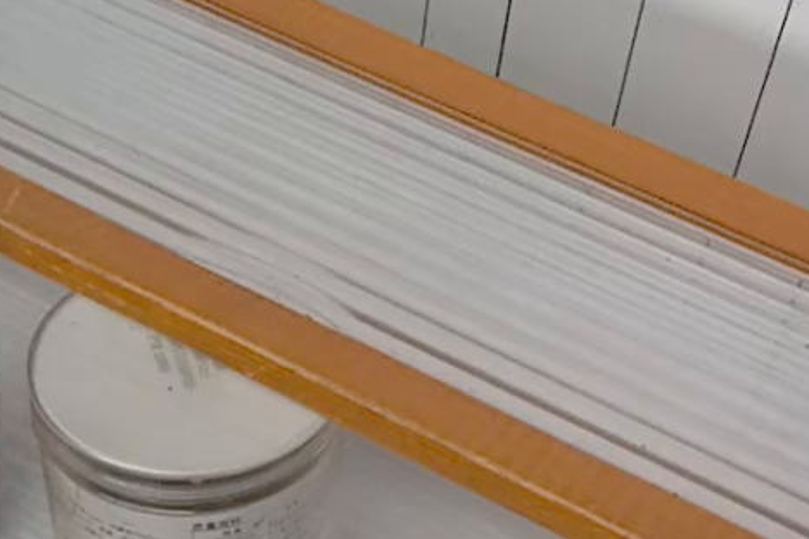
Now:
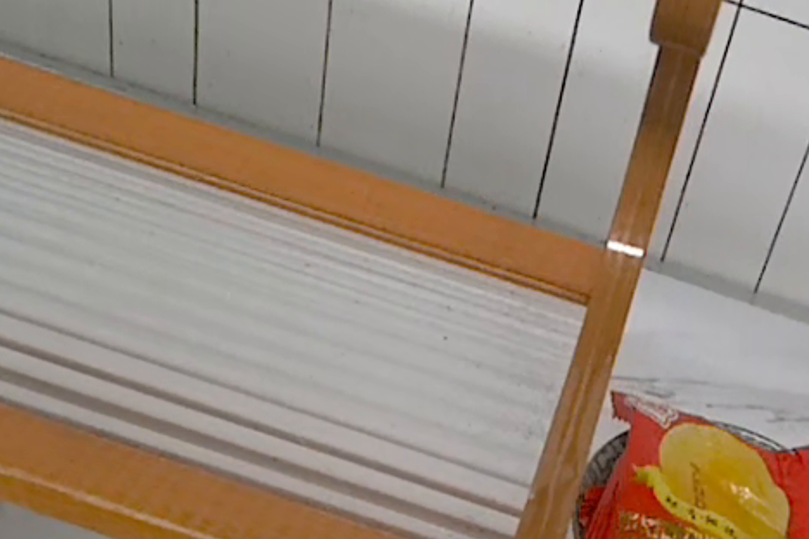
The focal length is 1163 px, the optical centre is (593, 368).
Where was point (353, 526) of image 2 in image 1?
[722, 524]
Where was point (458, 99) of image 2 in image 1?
[760, 104]
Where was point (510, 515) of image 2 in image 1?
out of view
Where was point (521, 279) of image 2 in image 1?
out of view
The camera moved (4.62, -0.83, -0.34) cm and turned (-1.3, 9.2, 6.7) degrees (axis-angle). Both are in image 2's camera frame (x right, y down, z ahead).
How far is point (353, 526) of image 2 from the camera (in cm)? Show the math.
In image 1: (722, 524)
Lens distortion: small, but non-square pixels can throw off triangulation
Estimated depth ≈ 27.2 cm
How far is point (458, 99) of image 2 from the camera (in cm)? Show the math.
In image 1: (760, 104)
Lens distortion: small, but non-square pixels can throw off triangulation
Estimated depth ≈ 65.4 cm
